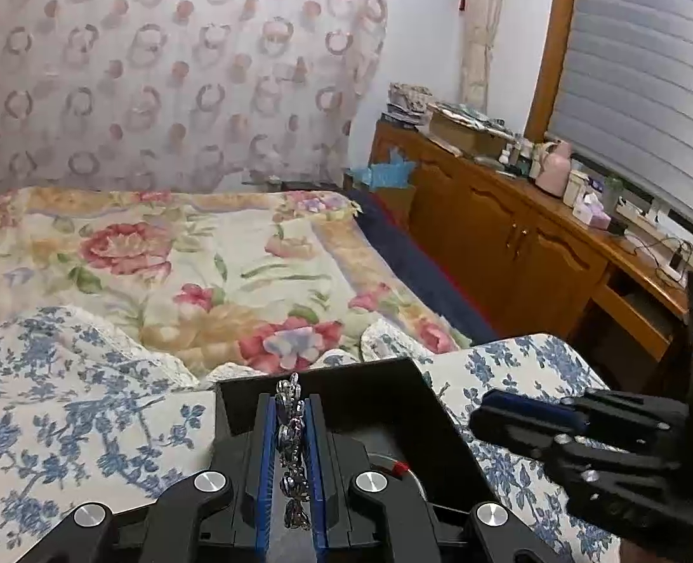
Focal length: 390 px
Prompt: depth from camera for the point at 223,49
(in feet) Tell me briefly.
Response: Looks like 5.2 ft.

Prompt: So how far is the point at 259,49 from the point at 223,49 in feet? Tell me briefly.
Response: Around 0.6 ft.

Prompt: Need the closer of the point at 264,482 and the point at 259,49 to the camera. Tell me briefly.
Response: The point at 264,482 is closest.

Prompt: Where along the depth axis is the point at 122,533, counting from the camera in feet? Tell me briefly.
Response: Around 0.2 ft.

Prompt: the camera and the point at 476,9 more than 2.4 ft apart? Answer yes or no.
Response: Yes.

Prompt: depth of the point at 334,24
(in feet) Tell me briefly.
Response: Depth: 5.6 ft.

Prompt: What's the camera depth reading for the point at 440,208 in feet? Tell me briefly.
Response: It's 5.9 ft away.

